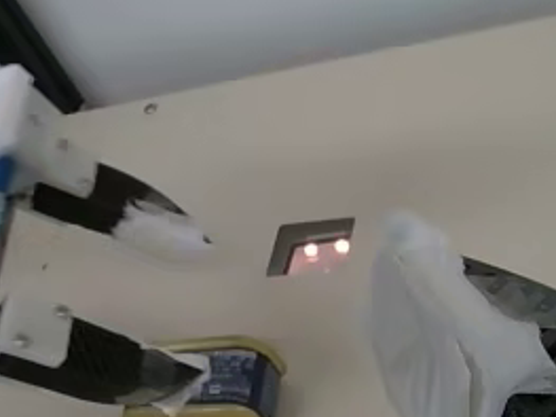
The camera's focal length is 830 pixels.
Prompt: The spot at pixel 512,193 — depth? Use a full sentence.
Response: The distance between the lens and the spot at pixel 512,193 is 59.1 cm.

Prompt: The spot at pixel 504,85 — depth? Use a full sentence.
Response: The distance between the lens and the spot at pixel 504,85 is 66.9 cm.

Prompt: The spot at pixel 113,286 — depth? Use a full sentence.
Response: The distance between the lens and the spot at pixel 113,286 is 68.5 cm.

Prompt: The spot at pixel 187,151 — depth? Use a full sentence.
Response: The distance between the lens and the spot at pixel 187,151 is 77.4 cm.

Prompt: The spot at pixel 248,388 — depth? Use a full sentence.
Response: The distance between the lens and the spot at pixel 248,388 is 50.0 cm.

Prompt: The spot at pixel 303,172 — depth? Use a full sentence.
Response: The distance between the lens and the spot at pixel 303,172 is 68.9 cm.

